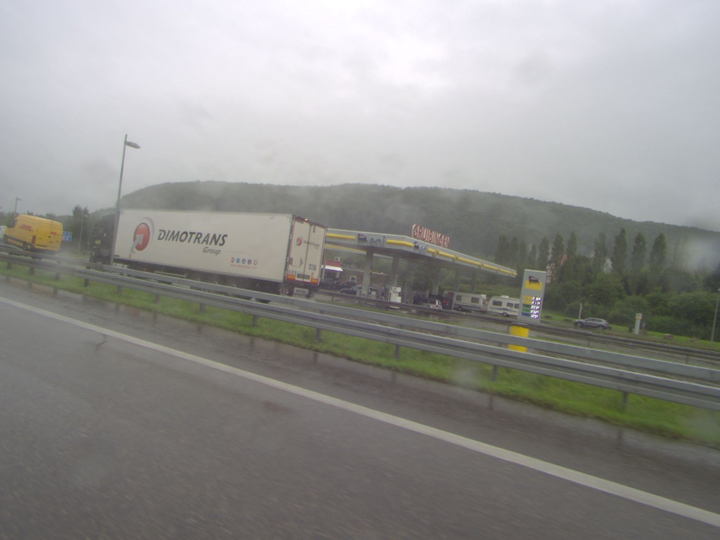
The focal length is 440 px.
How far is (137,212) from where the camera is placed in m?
25.6

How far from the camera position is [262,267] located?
65.7 feet

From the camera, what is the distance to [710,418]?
7.84 m

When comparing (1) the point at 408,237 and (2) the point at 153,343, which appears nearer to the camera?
(2) the point at 153,343

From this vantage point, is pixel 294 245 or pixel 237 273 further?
pixel 237 273

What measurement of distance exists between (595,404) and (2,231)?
4307cm

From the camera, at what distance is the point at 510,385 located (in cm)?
768

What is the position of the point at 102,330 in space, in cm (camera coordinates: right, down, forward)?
(-483, 109, 828)

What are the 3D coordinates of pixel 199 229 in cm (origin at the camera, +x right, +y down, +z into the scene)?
(-815, -199, 2256)

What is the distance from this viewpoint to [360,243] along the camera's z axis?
36.3 m

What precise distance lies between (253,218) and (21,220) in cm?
2436

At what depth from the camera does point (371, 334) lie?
900cm

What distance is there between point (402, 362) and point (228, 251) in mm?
14802

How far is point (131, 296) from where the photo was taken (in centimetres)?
1369

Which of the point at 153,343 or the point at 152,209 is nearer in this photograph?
the point at 153,343

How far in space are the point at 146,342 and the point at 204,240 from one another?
15660 millimetres

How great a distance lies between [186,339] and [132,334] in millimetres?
942

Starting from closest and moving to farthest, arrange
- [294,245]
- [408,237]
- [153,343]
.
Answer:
[153,343], [294,245], [408,237]

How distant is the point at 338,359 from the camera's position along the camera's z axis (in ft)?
28.8

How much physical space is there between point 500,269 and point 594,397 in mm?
51433

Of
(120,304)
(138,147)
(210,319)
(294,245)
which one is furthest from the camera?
(138,147)

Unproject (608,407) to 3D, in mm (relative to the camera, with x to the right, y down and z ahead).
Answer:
(3916, 2085, 6979)

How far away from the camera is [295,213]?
772 inches
